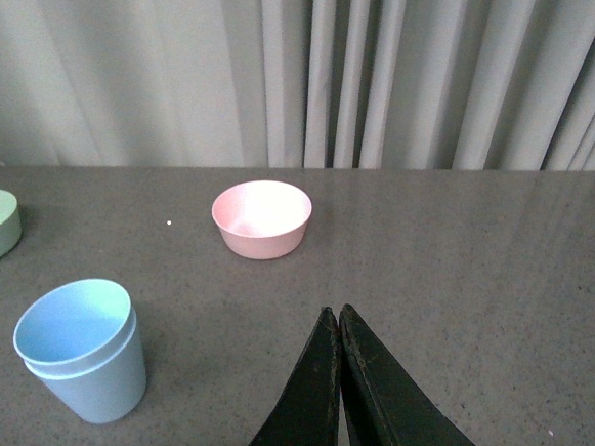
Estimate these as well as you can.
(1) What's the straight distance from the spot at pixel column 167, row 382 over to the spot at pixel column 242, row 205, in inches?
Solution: The distance is about 9.9 inches.
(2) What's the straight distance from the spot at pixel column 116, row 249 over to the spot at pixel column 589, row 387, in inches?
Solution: The distance is about 20.2 inches.
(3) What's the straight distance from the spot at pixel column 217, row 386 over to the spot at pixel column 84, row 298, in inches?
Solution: The distance is about 5.1 inches.
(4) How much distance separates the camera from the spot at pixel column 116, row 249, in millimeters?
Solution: 504 millimeters, roughly.
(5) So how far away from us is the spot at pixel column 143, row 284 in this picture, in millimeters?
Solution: Roughly 453 millimeters from the viewpoint.
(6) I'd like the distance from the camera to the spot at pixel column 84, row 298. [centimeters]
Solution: About 32.4 centimeters.
